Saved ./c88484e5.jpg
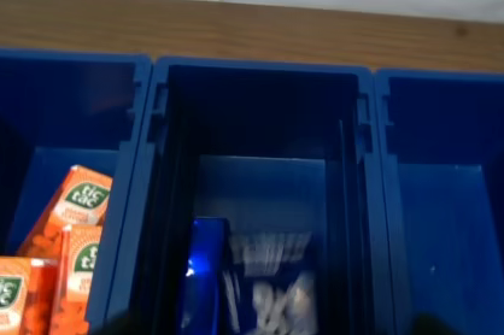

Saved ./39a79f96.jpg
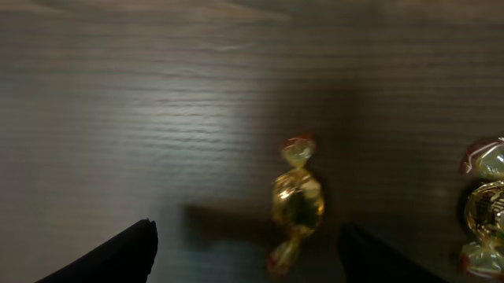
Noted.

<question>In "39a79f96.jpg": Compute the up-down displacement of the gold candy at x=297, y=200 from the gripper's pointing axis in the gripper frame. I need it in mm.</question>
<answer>2 millimeters up.</answer>
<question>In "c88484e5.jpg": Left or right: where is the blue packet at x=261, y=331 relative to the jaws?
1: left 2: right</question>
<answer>1</answer>
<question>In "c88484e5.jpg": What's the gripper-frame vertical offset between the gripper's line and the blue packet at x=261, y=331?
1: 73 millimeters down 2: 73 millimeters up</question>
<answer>1</answer>
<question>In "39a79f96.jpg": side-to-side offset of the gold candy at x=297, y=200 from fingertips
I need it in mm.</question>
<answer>19 millimeters to the right.</answer>
